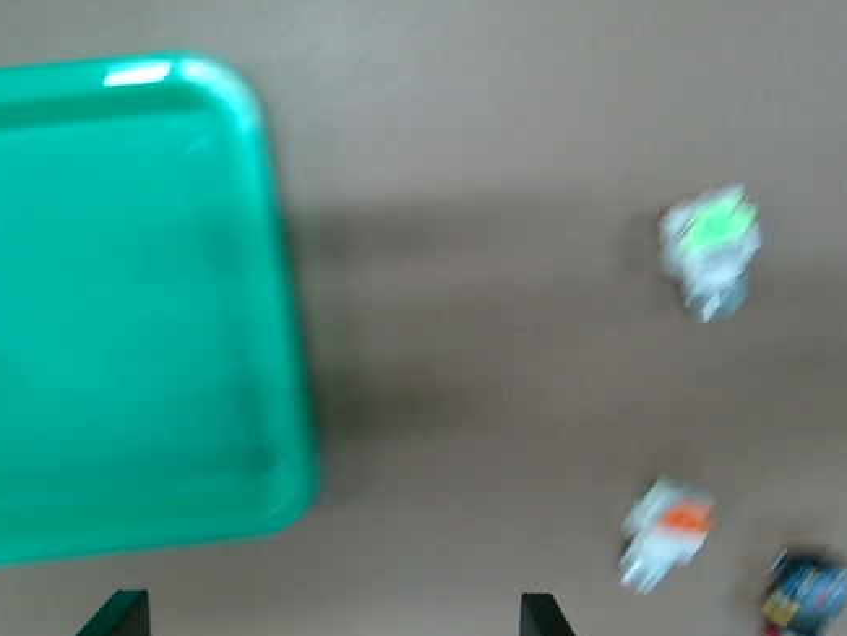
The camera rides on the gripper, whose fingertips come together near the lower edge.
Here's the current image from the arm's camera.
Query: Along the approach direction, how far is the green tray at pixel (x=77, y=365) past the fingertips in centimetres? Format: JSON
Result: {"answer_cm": 20.4}
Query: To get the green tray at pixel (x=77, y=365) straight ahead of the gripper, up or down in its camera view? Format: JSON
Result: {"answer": "up"}
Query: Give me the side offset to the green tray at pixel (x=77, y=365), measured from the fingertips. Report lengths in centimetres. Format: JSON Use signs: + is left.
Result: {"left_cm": 16.4}
